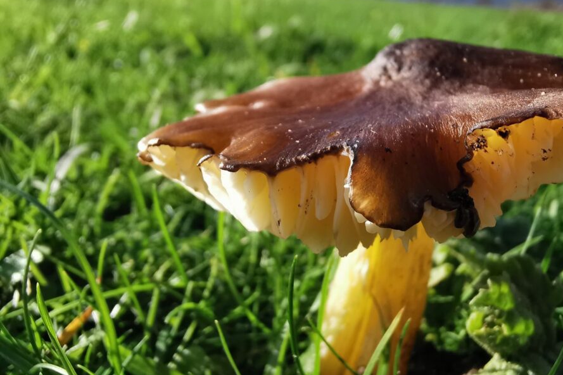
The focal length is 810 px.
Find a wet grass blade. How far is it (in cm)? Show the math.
Location: (168, 238)
Edges: (151, 190), (185, 284)
Size in the image = sqrt((185 - 151)^2 + (284 - 190)^2) = 100 px
True size ≈ 1.5 cm
Distance = focal length * true size / size in the image = 810 * 1.5 / 100 = 12.2 cm
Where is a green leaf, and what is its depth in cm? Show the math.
Location: (513, 307)
Edges: (503, 354), (524, 256)
Size in the image = sqrt((524 - 503)^2 + (354 - 256)^2) = 100 px
True size ≈ 1.3 cm
Distance = focal length * true size / size in the image = 810 * 1.3 / 100 = 10.5 cm
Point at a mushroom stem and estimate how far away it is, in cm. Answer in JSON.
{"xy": [372, 314], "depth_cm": 11.5}
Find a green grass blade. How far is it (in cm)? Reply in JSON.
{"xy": [294, 332], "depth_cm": 9.8}
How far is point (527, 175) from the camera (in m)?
0.092
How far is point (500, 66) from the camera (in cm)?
10.4
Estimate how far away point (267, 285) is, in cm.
13.1
